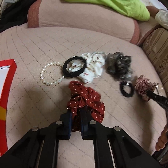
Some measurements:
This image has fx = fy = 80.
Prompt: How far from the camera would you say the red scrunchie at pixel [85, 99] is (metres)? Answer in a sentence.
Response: Looking through the camera, the red scrunchie at pixel [85, 99] is about 0.113 m away.

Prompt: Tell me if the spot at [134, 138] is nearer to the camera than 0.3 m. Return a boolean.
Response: true

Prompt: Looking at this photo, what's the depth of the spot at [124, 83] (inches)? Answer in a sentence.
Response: From the viewpoint of this photo, the spot at [124, 83] is 8.6 in away.

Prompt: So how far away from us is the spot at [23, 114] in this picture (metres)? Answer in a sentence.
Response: The spot at [23, 114] has a depth from the camera of 0.114 m.

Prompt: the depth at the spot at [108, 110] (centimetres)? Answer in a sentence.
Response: The spot at [108, 110] is at a depth of 16.8 cm.

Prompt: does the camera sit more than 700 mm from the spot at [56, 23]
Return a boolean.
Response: false

